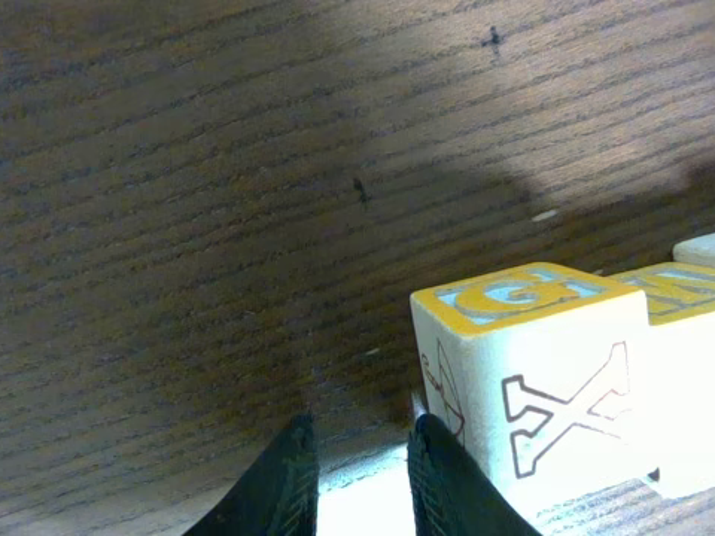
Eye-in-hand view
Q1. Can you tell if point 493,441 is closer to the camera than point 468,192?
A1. Yes

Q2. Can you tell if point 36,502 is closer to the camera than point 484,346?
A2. No

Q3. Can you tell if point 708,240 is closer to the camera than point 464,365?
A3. No

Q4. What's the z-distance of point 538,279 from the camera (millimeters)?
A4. The camera is 86 millimeters from point 538,279.

